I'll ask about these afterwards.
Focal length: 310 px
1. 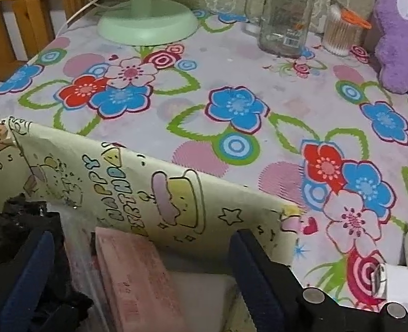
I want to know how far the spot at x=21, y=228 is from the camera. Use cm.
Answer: roughly 12.1 centimetres
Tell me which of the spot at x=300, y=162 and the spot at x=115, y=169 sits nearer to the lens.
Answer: the spot at x=115, y=169
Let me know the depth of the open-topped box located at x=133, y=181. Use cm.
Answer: roughly 17.3 centimetres
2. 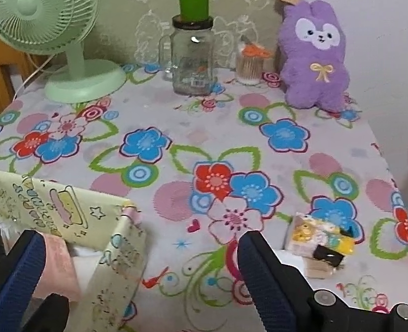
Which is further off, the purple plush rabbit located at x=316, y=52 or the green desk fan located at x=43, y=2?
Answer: the purple plush rabbit
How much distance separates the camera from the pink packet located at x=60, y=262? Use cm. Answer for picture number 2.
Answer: roughly 23.9 centimetres
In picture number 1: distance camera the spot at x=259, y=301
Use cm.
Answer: roughly 8.6 centimetres
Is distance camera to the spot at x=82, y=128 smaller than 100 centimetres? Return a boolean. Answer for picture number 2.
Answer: true
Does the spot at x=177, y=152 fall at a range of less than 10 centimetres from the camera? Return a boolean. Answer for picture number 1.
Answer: false
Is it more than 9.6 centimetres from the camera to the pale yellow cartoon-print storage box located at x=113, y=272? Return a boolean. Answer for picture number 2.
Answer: true
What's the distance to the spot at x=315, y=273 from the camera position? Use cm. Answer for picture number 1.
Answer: roughly 23.3 centimetres
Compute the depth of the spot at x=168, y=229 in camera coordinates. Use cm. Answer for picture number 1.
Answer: roughly 19.2 centimetres
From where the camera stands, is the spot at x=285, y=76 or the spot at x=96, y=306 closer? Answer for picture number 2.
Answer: the spot at x=96, y=306
